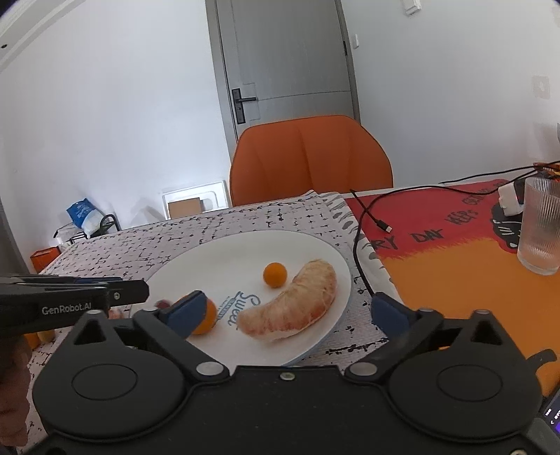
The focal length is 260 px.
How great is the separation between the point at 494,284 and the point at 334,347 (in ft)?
0.63

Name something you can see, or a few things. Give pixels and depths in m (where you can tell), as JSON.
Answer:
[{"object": "ribbed clear glass tumbler", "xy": [541, 223]}, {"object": "black usb cable", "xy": [383, 225]}, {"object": "red-and-orange printed mat", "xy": [455, 266], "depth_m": 0.255}]

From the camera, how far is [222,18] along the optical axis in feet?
4.01

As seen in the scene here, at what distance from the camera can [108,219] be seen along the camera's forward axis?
165.7 centimetres

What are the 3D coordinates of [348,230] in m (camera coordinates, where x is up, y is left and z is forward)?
(0.002, -0.082, 0.348)

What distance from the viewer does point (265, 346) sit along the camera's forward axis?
0.19 metres

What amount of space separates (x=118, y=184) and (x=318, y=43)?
171.0 cm

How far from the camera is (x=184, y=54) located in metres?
1.31

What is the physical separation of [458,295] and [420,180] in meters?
0.97

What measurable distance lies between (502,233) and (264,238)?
0.35m

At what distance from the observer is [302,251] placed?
27.5 cm

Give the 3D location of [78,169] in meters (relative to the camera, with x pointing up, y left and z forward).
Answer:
(0.488, 1.646, 1.521)

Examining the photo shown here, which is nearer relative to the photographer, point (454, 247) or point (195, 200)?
point (454, 247)

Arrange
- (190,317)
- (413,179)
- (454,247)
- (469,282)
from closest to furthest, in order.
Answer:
(190,317) < (469,282) < (454,247) < (413,179)

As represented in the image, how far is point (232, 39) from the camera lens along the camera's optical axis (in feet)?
4.26

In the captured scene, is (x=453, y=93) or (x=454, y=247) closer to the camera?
(x=454, y=247)

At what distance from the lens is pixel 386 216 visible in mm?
399

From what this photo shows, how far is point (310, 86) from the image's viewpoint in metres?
1.48
